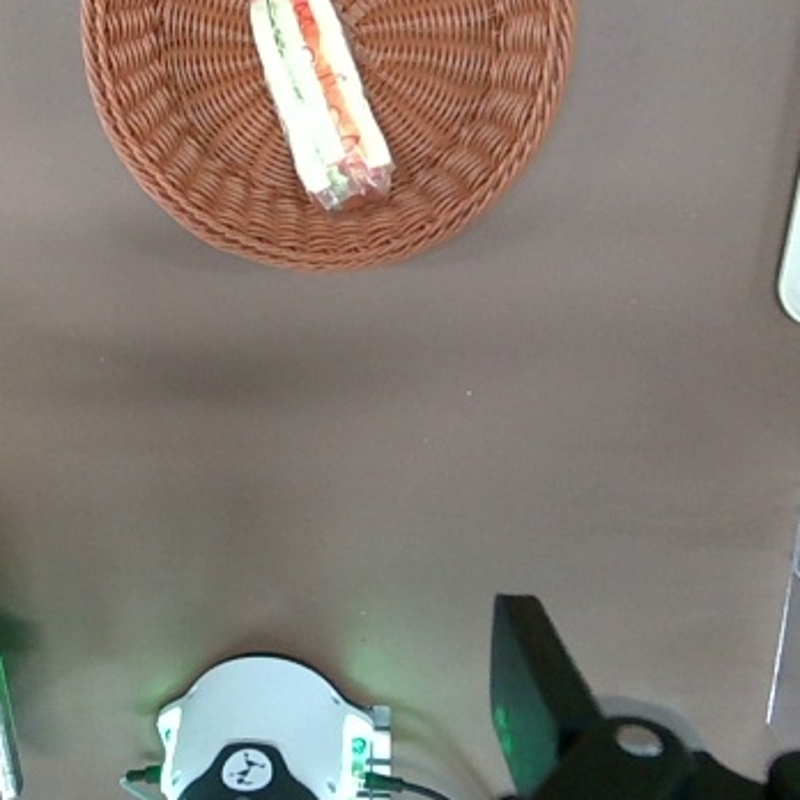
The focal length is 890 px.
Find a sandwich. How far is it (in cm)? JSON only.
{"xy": [320, 93], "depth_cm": 50.2}
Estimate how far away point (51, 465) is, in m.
0.71
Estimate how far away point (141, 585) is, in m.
0.74
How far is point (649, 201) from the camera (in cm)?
60.3
